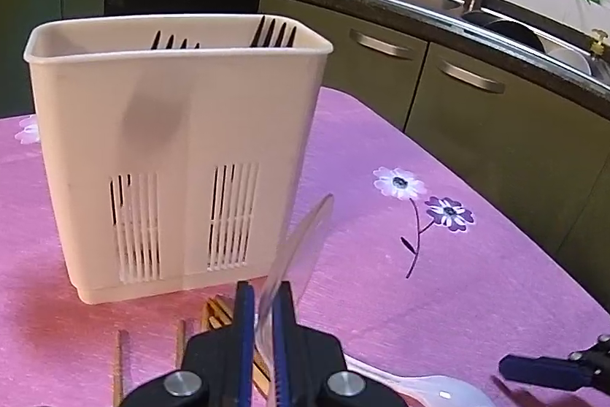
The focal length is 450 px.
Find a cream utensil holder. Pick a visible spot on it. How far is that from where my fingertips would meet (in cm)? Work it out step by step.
Where the fingertips would meet: at (260, 304), depth ≈ 13.1 cm
Cream utensil holder: at (179, 153), depth ≈ 21.3 cm
Ahead = object depth − fingertip depth = 21.3 − 13.1 = 8.2 cm
Right of the fingertips ≈ -3.9 cm
Down from the fingertips ≈ -5.1 cm
Total distance = √(ahead² + right² + down²) = √(8.2² + (-3.9)² + (-5.1)²) = 10.4 cm
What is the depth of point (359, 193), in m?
0.396
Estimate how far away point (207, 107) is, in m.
0.203
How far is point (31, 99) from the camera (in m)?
1.543
